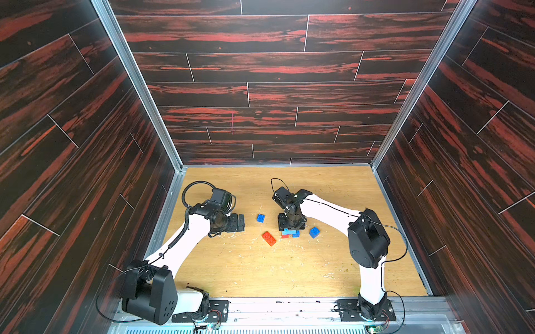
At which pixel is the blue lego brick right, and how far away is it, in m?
(314, 232), 0.917 m
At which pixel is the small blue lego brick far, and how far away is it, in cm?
(260, 218), 98.0 cm
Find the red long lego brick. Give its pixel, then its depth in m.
(268, 237), 0.922 m
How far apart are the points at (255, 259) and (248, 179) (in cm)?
46.1
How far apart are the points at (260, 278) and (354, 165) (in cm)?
86.7
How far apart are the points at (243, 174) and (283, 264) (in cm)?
55.1
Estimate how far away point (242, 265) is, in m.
0.87
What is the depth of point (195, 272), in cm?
84.6
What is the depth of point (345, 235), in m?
0.54
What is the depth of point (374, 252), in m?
0.51
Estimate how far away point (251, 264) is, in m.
0.86
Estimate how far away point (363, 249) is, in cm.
49.6
